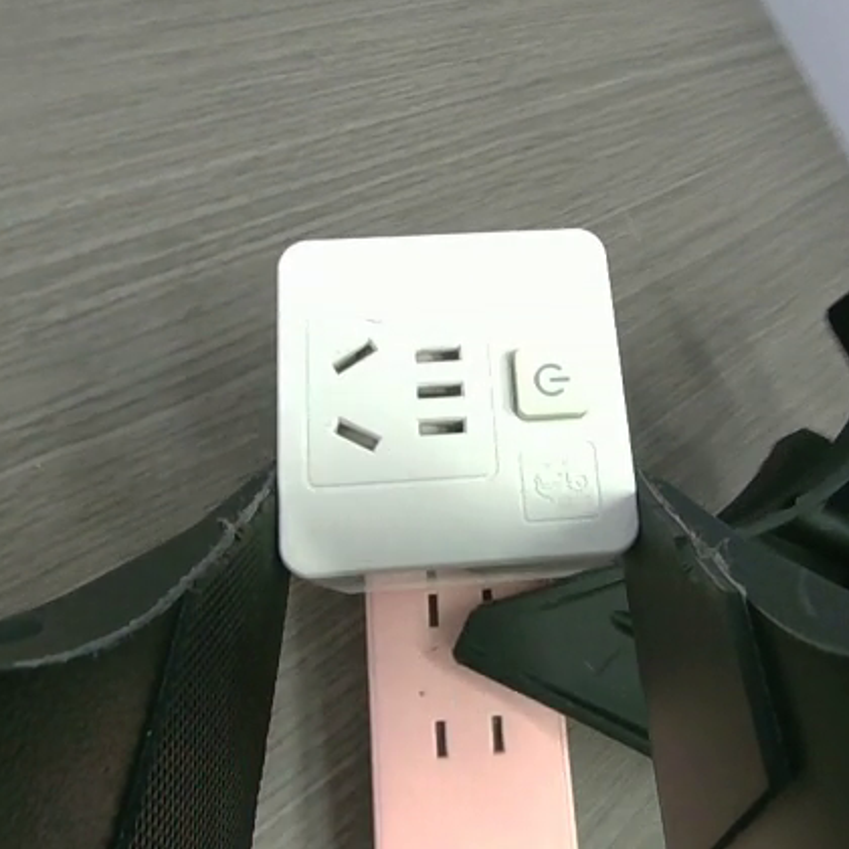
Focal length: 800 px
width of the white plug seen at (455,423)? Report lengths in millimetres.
57

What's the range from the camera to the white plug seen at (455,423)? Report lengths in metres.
0.132

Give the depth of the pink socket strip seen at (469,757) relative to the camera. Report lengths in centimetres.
17.6

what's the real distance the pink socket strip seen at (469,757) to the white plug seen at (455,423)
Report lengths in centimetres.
8.8

